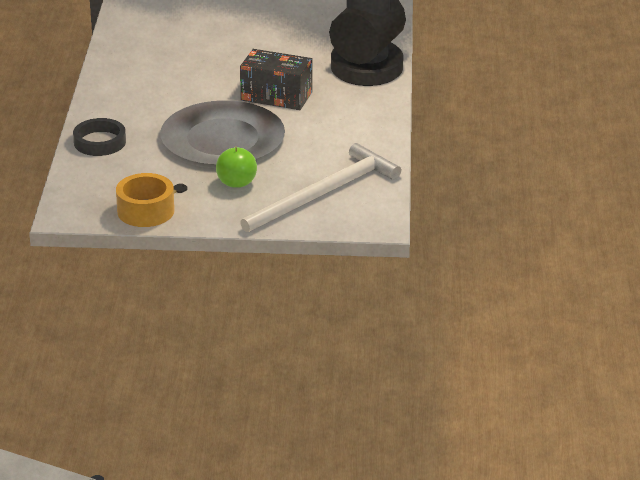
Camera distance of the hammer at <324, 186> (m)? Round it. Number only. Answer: 3.3
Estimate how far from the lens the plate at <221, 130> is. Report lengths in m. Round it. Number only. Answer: 3.5
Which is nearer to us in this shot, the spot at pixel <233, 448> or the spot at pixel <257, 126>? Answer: spot at pixel <257, 126>
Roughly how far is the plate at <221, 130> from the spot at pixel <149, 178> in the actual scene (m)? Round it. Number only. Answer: 0.3
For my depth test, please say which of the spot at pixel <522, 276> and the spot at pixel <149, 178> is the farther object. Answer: spot at pixel <522, 276>
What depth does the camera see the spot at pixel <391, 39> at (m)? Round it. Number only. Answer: 3.6
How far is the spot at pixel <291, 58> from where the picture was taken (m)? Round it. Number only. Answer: 3.6
